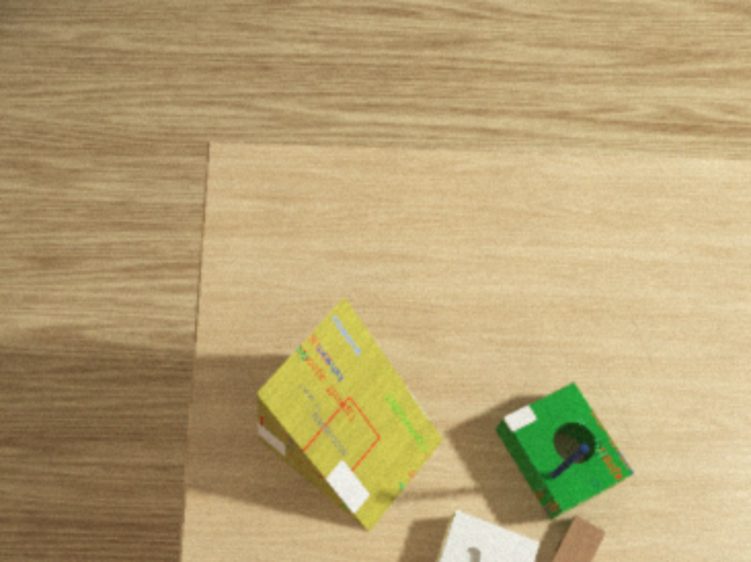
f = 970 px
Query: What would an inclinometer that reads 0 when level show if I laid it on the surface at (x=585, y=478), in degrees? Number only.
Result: 0
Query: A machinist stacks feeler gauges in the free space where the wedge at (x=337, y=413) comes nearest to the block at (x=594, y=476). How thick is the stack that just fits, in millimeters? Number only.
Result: 35
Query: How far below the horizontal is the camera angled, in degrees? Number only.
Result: 64
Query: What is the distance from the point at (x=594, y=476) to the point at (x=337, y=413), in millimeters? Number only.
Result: 165
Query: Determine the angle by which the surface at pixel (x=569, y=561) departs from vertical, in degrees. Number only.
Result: 89
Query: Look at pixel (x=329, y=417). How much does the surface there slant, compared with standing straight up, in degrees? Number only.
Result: 44
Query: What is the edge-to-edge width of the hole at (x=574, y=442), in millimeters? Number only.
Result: 27
